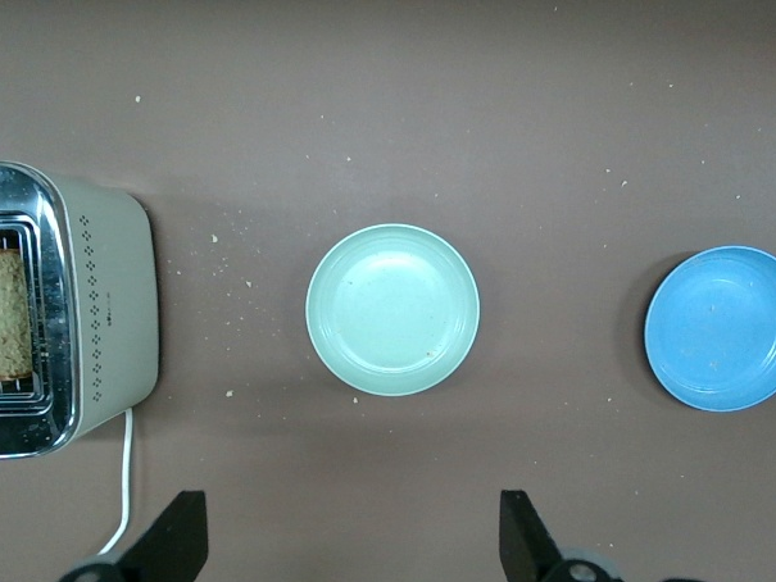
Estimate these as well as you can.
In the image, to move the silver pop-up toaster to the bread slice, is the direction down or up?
down
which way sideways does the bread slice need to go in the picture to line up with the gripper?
right
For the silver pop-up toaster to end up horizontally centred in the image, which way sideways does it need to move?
right
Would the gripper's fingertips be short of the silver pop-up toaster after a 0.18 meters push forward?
yes
